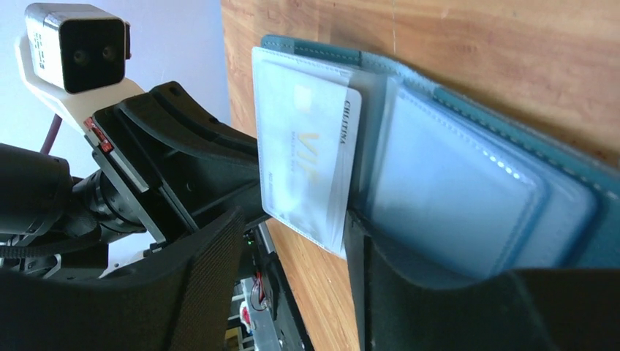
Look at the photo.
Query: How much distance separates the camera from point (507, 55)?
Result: 2.9in.
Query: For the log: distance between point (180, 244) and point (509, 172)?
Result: 3.6in.
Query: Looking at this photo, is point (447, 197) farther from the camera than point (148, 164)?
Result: No.
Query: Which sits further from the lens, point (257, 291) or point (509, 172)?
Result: Point (257, 291).
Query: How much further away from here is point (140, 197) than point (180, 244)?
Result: 3.6in.
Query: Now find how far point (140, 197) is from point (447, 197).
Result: 6.8in.
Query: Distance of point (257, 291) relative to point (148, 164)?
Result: 13.2in.
